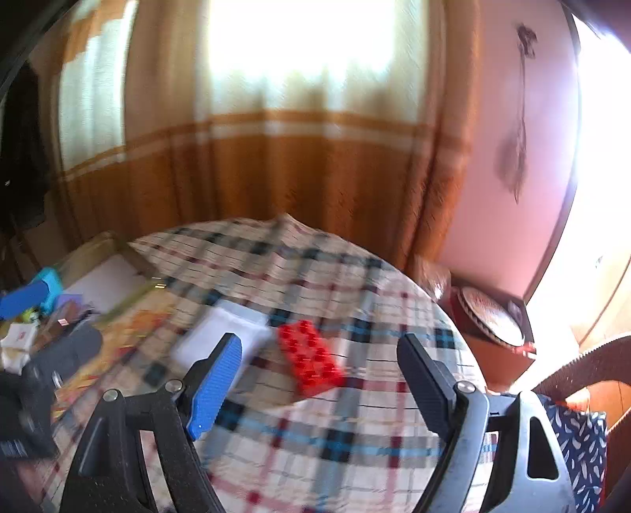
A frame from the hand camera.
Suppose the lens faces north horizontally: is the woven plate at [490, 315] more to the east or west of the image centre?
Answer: east
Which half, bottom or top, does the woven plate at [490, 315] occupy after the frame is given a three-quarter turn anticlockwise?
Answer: bottom
